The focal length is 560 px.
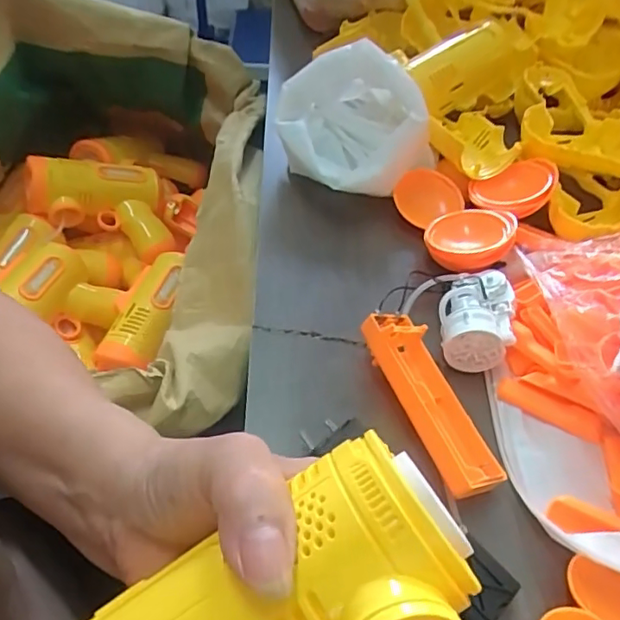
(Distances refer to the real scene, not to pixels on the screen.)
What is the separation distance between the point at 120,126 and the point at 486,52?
45.4cm

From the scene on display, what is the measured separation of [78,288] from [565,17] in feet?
1.758

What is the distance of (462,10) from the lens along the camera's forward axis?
1.822 ft

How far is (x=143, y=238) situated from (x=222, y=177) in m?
0.148

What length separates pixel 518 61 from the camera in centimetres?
51.0

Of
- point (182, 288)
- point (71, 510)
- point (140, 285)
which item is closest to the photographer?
point (71, 510)

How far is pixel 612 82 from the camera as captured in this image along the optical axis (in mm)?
512

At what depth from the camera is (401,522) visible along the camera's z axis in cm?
14.9

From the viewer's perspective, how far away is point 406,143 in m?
0.424

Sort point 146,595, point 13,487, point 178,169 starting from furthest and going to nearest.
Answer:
point 178,169, point 13,487, point 146,595

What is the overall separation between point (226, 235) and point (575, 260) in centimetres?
26.5

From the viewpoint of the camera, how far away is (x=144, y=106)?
2.239ft

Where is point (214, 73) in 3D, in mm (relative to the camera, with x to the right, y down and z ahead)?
(-109, -270, 642)

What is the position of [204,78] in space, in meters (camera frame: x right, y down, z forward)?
(-0.121, -0.266, 0.645)

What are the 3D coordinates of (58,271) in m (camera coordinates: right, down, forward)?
(-0.236, -0.036, 0.527)

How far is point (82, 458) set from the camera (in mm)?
220

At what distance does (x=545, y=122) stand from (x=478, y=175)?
0.243 ft

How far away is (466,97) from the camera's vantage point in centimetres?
49.3

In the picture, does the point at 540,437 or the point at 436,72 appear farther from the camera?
the point at 436,72

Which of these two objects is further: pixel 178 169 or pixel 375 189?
pixel 178 169

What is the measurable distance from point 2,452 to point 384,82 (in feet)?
1.220

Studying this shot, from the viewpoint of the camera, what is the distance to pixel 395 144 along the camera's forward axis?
42.1 cm

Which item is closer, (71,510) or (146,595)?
(146,595)
